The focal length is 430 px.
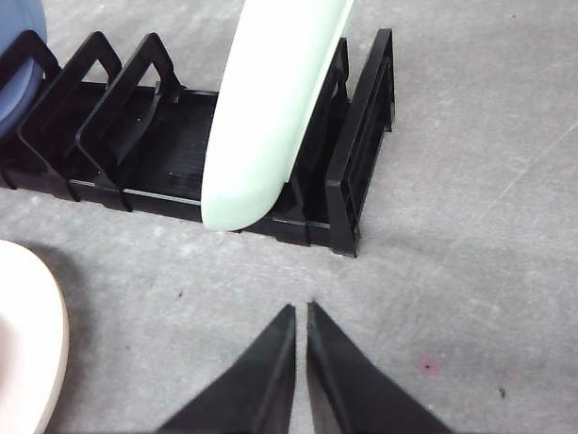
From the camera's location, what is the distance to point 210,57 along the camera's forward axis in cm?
40.9

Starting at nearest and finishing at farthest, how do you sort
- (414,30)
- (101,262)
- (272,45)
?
(272,45), (101,262), (414,30)

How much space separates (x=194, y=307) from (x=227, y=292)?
2.3 cm

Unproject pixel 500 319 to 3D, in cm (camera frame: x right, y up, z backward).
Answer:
(11.5, -5.6, -23.0)

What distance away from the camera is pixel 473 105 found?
1.013 feet

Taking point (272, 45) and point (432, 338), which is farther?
point (432, 338)

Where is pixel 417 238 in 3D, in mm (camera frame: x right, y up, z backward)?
(80, -13, -265)

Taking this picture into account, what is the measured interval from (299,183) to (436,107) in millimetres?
151

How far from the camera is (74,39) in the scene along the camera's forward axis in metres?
0.48

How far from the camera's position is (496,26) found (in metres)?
0.34

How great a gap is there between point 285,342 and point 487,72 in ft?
1.00

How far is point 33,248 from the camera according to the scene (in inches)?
13.14

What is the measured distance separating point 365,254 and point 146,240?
15.8 cm

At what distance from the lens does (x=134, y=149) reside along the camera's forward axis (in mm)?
325

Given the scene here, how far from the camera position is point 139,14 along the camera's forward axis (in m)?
0.48

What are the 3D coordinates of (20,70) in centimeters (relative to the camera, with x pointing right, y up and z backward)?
(-22.6, 12.3, -36.5)

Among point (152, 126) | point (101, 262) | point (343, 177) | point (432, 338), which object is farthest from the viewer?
point (152, 126)

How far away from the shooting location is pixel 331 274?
0.873 ft

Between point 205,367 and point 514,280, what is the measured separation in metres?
0.18

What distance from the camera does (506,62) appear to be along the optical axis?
1.060 ft

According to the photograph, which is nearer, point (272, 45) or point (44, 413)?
point (272, 45)

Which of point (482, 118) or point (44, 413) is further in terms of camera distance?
point (482, 118)

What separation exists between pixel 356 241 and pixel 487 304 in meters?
0.08
